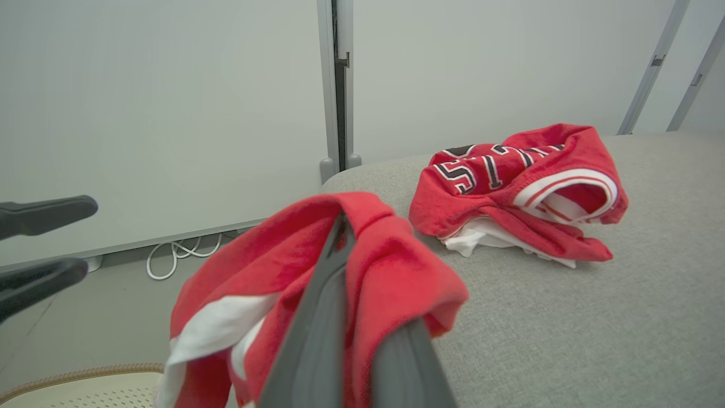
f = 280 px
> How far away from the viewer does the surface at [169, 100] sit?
584 millimetres
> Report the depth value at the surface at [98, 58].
509 millimetres
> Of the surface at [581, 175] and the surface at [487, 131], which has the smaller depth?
the surface at [581, 175]
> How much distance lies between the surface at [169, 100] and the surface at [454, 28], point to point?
678 millimetres
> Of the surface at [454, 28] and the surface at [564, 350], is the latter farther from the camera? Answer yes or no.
no
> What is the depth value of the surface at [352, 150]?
777 millimetres
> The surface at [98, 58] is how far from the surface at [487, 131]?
972 millimetres
